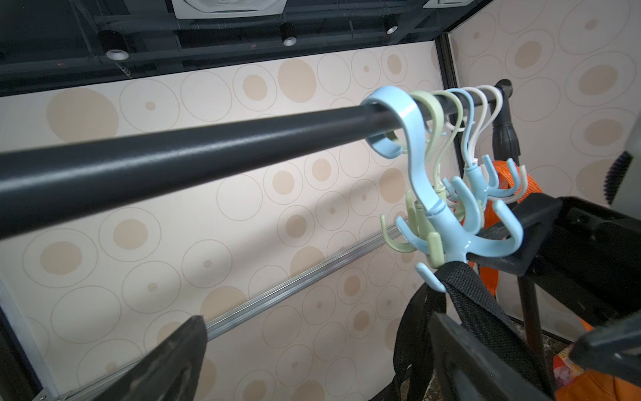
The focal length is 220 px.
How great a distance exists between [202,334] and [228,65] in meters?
0.575

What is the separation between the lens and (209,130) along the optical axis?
0.094 m

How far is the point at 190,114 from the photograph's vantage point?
1.605ft

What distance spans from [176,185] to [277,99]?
52.7cm

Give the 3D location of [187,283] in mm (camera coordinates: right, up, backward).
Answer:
(-289, -173, -495)

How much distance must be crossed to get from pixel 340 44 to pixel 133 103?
51.4 cm

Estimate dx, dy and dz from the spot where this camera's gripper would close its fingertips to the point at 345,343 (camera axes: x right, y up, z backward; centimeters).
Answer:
(8.3, -34.9, -57.1)

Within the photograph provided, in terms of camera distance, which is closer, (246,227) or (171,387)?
(171,387)

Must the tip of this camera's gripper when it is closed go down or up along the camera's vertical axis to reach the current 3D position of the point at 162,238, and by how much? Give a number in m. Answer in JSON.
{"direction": "down", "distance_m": 0.026}

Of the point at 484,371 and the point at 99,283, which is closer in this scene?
the point at 484,371

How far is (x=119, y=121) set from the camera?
44.3cm

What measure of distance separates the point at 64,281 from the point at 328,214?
1.820 feet

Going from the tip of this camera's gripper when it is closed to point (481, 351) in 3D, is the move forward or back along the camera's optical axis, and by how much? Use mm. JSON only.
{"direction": "back", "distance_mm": 24}

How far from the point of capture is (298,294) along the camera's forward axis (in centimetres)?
60.1

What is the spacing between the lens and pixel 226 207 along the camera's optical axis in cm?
52.2

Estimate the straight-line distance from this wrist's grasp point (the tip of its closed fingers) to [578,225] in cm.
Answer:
21.1

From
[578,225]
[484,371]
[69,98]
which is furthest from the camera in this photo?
[69,98]

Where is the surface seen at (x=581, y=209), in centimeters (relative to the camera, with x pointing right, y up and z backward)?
(19.9, -0.6, -16.8)

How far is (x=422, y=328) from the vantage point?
272 mm

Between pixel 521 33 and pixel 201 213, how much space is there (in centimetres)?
91.7

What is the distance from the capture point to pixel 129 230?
1.486 feet

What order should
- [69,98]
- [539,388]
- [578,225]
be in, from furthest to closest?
[69,98] > [539,388] > [578,225]

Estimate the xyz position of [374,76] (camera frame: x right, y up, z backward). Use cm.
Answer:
(17.0, 34.7, -67.3)

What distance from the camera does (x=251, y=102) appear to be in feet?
1.763

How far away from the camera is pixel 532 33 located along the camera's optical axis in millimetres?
574

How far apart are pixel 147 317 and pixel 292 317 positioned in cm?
32.4
